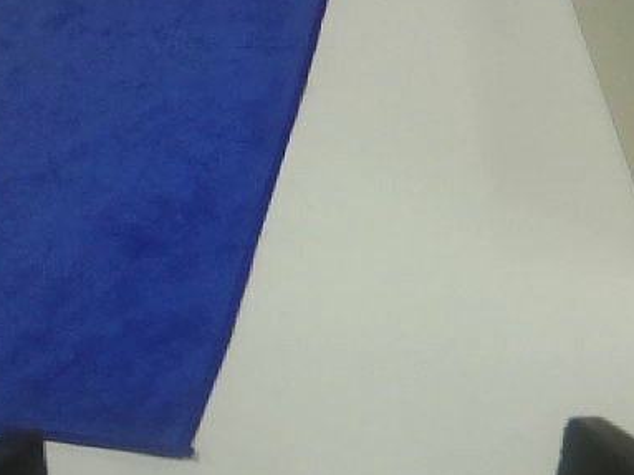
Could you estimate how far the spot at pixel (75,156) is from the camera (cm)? Roughly 49.3 cm
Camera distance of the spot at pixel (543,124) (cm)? Roughly 51.8 cm
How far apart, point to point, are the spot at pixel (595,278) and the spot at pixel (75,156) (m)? Roughly 0.303 m
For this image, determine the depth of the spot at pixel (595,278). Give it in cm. Roughly 44.1 cm
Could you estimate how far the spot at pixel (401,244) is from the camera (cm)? Roughly 45.8 cm
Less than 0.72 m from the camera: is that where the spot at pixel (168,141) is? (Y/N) Y
